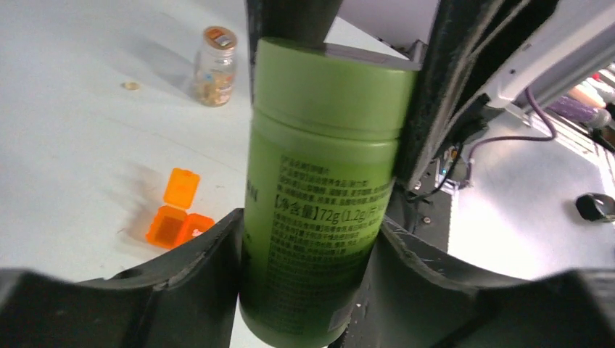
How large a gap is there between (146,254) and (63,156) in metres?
0.137

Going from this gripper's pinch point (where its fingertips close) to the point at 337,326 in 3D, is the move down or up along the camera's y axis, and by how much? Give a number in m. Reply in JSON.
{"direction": "down", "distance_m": 0.039}

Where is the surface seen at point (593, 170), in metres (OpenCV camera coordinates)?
(0.647, -0.008, 0.704)

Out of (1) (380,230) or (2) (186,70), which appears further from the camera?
(2) (186,70)

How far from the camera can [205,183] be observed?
36.5 centimetres

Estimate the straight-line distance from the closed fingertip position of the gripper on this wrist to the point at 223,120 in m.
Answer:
0.302

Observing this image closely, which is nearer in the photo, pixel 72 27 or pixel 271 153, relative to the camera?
pixel 271 153

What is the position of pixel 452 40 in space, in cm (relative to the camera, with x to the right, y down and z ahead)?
(3.3, -3.1, 7.1)

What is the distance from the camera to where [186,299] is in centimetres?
7.1

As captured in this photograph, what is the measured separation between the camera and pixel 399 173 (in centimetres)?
9.3

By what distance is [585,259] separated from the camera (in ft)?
1.782

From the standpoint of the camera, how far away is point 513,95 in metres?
0.376

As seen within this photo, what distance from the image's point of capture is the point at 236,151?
0.399 metres

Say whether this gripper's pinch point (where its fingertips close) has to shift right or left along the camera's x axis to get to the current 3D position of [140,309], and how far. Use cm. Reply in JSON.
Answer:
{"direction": "left", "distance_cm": 2.7}

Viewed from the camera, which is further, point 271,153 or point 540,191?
point 540,191

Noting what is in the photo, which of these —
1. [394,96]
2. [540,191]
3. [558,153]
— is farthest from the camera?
[558,153]

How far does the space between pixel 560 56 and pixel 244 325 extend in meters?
0.434

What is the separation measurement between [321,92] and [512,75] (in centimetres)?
38.1

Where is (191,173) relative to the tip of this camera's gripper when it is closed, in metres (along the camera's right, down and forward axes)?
(-0.118, -0.020, 0.164)

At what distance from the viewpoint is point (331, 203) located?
0.285 feet

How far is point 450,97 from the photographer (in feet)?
0.275

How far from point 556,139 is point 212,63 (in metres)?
0.765

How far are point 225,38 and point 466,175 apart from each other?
0.432m

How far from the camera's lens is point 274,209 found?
0.299 feet

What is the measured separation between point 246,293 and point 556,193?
0.707 meters

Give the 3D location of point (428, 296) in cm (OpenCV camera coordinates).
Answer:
(2.5, 2.6, 6.5)

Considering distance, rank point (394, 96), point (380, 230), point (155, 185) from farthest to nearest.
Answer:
1. point (155, 185)
2. point (380, 230)
3. point (394, 96)
